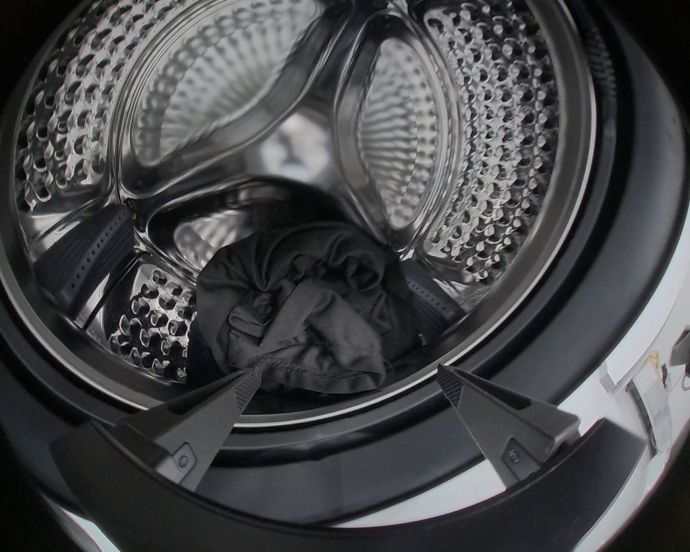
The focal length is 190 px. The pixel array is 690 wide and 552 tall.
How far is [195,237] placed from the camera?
21.0 cm

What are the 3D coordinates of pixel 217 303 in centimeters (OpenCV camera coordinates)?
(-10.5, 2.4, 13.8)

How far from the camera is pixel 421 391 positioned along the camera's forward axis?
0.127 meters

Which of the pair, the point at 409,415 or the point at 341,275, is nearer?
the point at 409,415

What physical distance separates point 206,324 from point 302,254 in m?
0.103

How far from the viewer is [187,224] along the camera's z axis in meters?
0.196

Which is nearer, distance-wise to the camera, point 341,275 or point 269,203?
point 341,275

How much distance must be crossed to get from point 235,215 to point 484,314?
0.947 ft

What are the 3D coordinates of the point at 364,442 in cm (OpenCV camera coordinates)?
(1.5, 12.0, 10.6)

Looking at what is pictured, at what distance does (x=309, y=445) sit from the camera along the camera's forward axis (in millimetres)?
100

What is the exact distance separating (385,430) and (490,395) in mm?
95

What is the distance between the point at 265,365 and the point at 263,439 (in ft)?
0.184

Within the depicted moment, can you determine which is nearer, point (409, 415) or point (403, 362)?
point (409, 415)

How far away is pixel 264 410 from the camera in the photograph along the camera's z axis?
117mm

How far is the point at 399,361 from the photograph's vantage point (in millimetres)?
162

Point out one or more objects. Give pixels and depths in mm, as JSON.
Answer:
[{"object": "crumpled black garment", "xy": [302, 309], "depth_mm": 142}]

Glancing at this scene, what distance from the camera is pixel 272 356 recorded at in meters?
0.137

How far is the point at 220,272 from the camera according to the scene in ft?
0.486
